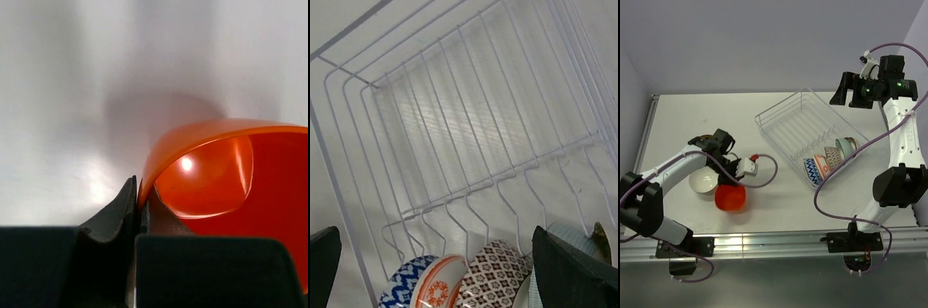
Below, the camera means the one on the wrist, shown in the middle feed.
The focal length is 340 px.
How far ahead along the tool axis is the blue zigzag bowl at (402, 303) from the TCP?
0.057 meters
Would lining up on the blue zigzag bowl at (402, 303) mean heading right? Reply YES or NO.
NO
